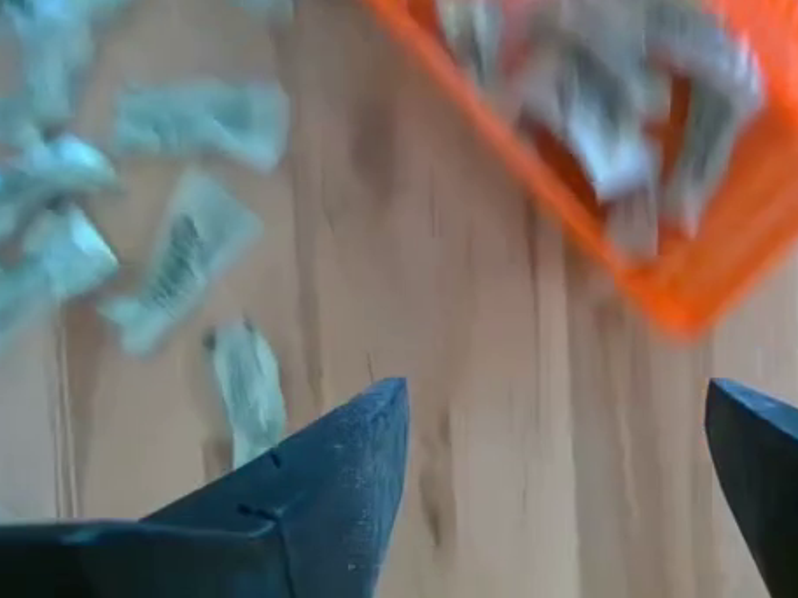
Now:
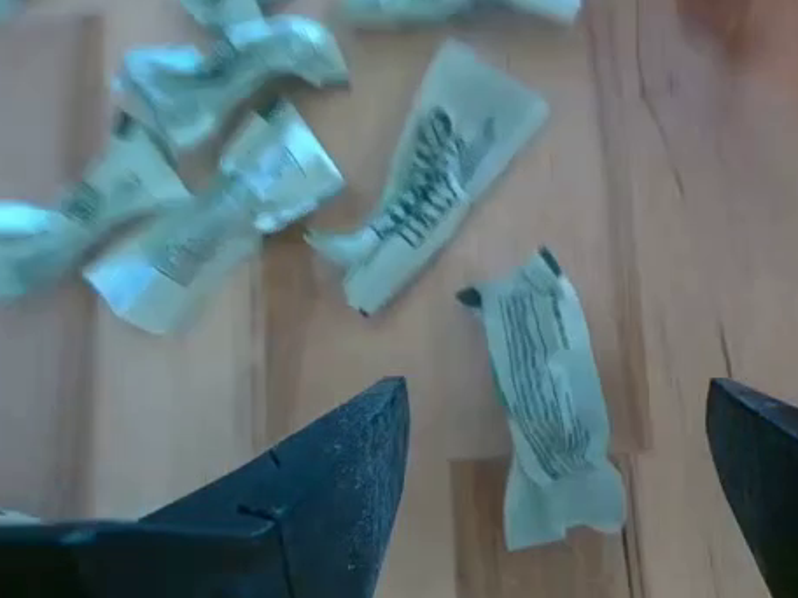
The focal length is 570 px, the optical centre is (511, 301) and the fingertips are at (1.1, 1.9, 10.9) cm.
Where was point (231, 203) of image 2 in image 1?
[35, 277]
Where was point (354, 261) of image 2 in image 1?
[128, 319]
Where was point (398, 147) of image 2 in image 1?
[157, 241]
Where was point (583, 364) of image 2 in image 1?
[273, 388]
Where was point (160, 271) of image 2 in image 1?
out of view
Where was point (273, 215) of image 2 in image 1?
[67, 287]
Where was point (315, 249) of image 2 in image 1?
[99, 311]
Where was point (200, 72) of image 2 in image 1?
[0, 192]
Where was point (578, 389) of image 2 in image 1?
[269, 403]
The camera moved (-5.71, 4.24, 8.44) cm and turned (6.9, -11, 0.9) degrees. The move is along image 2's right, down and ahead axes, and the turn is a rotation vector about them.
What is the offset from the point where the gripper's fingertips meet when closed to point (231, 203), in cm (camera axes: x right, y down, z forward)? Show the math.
Match in image 1: (35, 277)
Lens distortion: small
Corrected for the turn = (35, 277) rotated by (-6.9, 11, -0.9) degrees = (196, 350)
Shift in y = 350 - 203 = 147 px
Pixels from centre = 350 - 301 = 49 px
Depth = (focal length * move down - pixels from centre * move ahead) / shift = (570 * 4.24 - 49 * 8.44) / 147 = (2416.8 - 413.56) / 147 = 2003.24 / 147 = 13.6 cm
Right of the camera = (x - centre x) * depth / focal length = (231 - 511) * 13.6 / 570 = -6.7 cm
Down from the camera = (y - centre y) * depth / focal length = (203 - 301) * 13.6 / 570 = -2.3 cm
Offset = (right, down, depth) - fingertips = (-6.7, -2.3, 13.6) - (1.1, 1.9, 10.9) = (-7.8, -4.2, 2.7) cm
If I closed now, would that point be between the fingertips? no
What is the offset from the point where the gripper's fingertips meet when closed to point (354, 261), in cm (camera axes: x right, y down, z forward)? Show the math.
Match in image 1: (128, 319)
Lens distortion: small
Corrected for the turn = (128, 319) rotated by (-6.9, 11, -0.9) degrees = (268, 388)
Shift in y = 388 - 261 = 127 px
Pixels from centre = 388 - 301 = 87 px
Depth = (focal length * move down - pixels from centre * move ahead) / shift = (570 * 4.24 - 87 * 8.44) / 127 = (2416.8 - 734.28) / 127 = 1682.52 / 127 = 13.2 cm
Right of the camera = (x - centre x) * depth / focal length = (354 - 511) * 13.2 / 570 = -3.6 cm
Down from the camera = (y - centre y) * depth / focal length = (261 - 301) * 13.2 / 570 = -0.9 cm
Offset = (right, down, depth) - fingertips = (-3.6, -0.9, 13.2) - (1.1, 1.9, 10.9) = (-4.7, -2.8, 2.3) cm
If I closed now, would that point be between the fingertips? no
